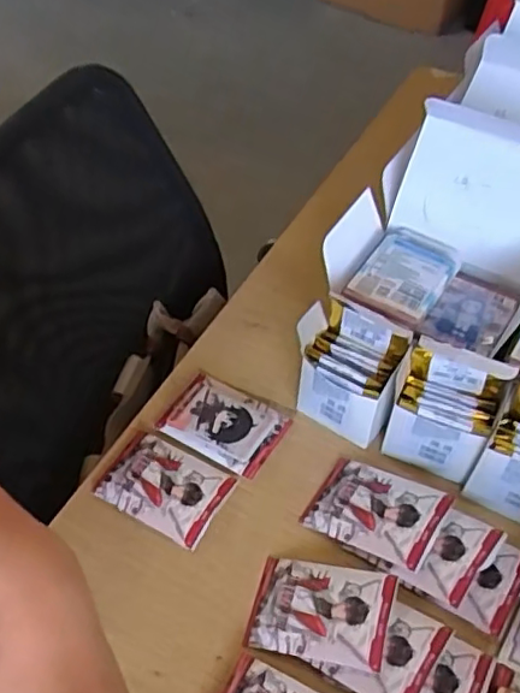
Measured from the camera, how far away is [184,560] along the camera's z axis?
0.539 meters

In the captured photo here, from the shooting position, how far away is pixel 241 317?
0.707 m

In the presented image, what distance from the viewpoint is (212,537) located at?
1.808 ft

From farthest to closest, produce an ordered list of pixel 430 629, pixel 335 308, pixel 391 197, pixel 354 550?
pixel 391 197 > pixel 335 308 > pixel 354 550 > pixel 430 629

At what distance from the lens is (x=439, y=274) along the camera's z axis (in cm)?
59.0

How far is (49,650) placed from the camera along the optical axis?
10.58 inches

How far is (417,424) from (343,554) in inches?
4.67

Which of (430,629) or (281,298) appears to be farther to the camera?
(281,298)

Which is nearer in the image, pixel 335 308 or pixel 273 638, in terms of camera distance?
pixel 273 638

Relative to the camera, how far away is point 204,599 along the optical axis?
1.686ft

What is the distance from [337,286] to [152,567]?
11.02 inches

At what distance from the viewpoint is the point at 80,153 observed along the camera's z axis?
0.635 m

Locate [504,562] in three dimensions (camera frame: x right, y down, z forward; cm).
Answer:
(18.8, 16.7, 51.6)

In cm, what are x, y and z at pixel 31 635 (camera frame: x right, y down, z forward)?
(-9.7, 12.3, 27.1)

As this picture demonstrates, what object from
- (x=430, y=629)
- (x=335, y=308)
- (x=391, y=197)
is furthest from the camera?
(x=391, y=197)

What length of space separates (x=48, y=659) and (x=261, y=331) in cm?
45.9

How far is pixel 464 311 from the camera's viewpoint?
0.586m

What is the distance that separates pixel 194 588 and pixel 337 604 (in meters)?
0.116

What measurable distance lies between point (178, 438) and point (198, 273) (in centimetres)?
27.5

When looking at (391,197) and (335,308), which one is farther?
(391,197)

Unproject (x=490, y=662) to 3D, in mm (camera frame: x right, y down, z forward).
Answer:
(164, 226, 470)

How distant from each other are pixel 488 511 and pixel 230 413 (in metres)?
0.234

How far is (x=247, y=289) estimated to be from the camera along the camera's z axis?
29.03 inches
